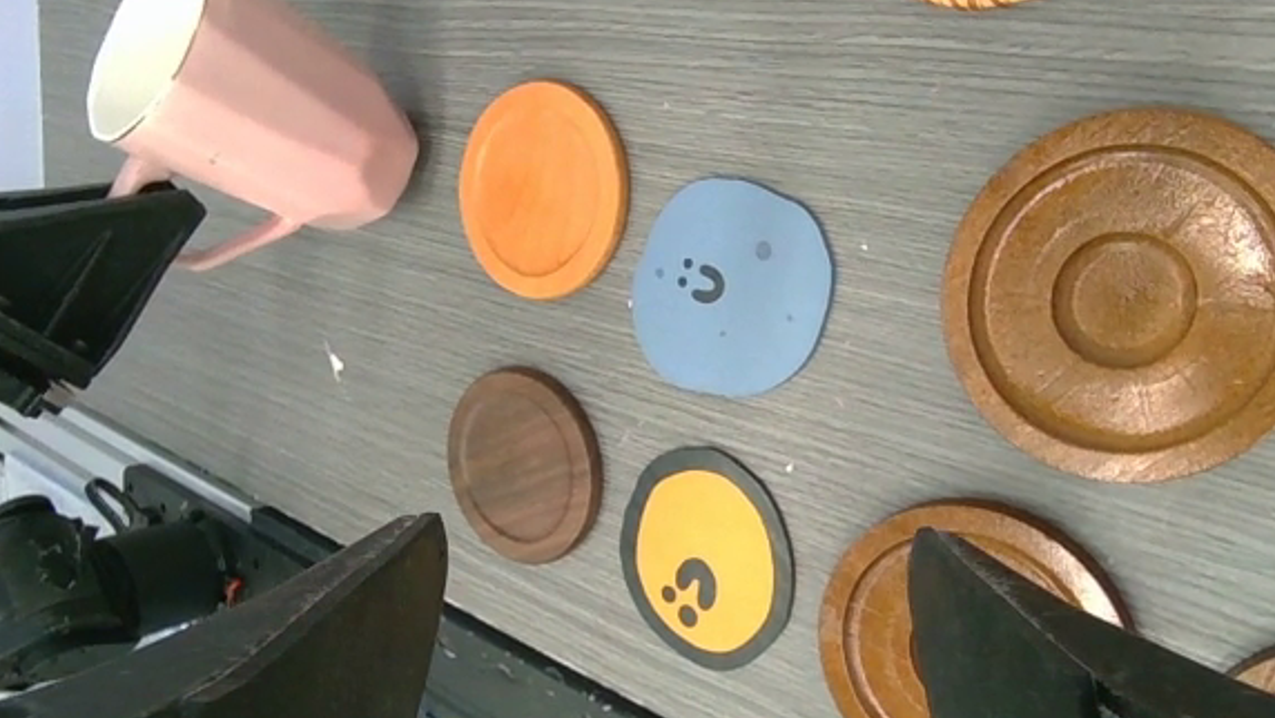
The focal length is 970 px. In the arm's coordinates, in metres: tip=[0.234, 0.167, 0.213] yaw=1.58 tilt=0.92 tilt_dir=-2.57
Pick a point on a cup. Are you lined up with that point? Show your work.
Cup: pixel (239, 105)
Where the gripper would land if lowered vertically: (1017, 418)
Error right in the image ≈ -0.267 m
Error up in the image ≈ 0.107 m
Image right, in the arm's axes = (cos(yaw), sin(yaw)) = (cos(1.58), sin(1.58)) = (-0.009, 1.000)
Image up, in the arm's axes = (-sin(yaw), cos(yaw)) = (-1.000, -0.009)
Move = error right × image right + error up × image up = -0.267 × (-0.009, 1.000) + 0.107 × (-1.000, -0.009) = (-0.105, -0.268) m
Goal = tip + move = (0.234, 0.167) + (-0.105, -0.268) = (0.129, -0.101) m
Distance to move = √((-0.105)² + (-0.268)²) = 0.288 m
Lined up (within 0.02 m)? 0.288 ≥ 0.02, so no
